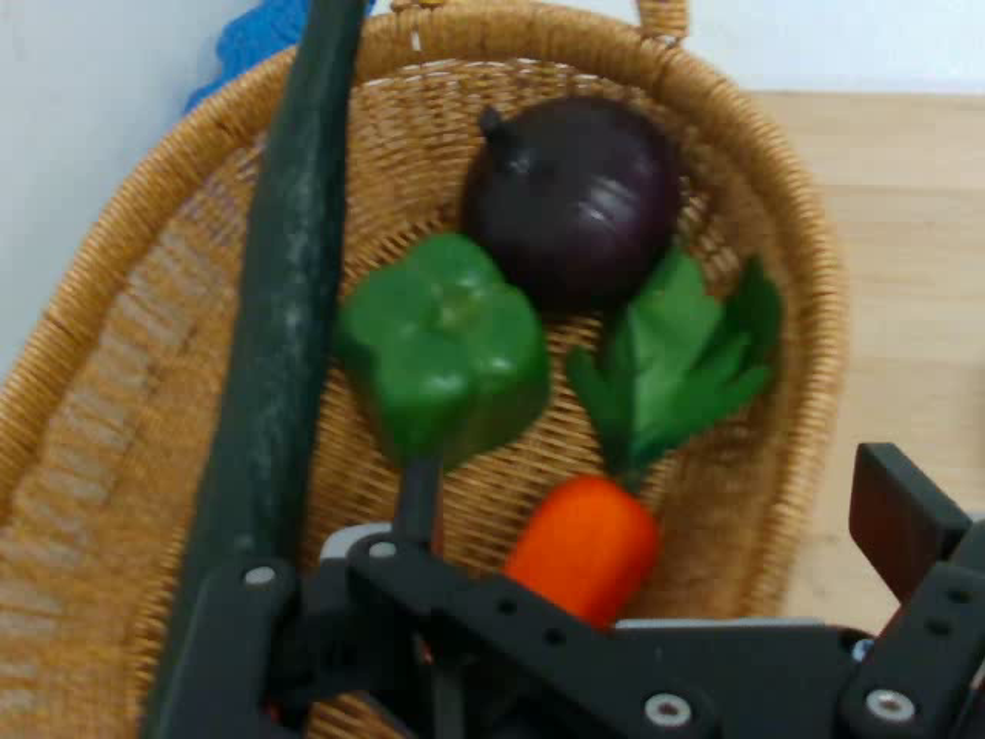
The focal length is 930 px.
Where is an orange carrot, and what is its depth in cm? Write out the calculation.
Location: (587, 547)
Endpoints: (534, 512), (644, 580)
Span in pixels = √((644 − 534)² + (580 − 512)²) = 129 px
True span ≈ 4.1 cm
Depth = focal length × true span / span in pixels = 930 × 4.1 / 129 = 29.6 cm
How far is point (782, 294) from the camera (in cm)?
30.0
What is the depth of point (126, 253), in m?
0.355
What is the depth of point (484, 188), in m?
0.323
